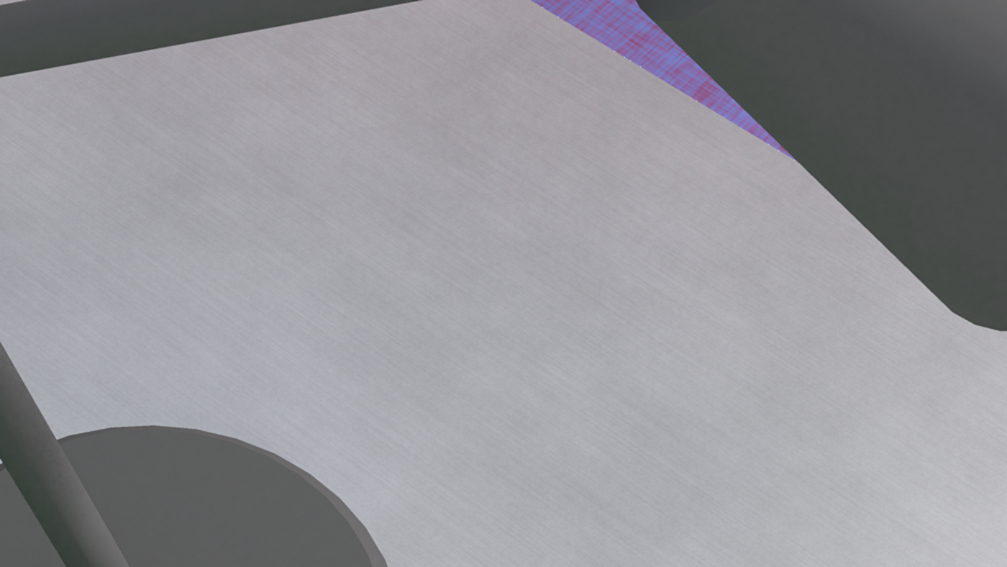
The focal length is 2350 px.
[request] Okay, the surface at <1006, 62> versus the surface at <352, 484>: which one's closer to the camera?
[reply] The surface at <1006, 62>.
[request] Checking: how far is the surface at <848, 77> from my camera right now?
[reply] 38.3 cm.
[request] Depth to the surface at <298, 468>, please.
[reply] 57.5 cm.
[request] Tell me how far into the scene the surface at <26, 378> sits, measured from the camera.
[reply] 59.9 cm.
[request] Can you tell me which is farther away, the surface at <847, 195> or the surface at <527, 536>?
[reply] The surface at <527, 536>.
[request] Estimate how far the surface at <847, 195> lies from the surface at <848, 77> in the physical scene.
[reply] 3.3 cm.
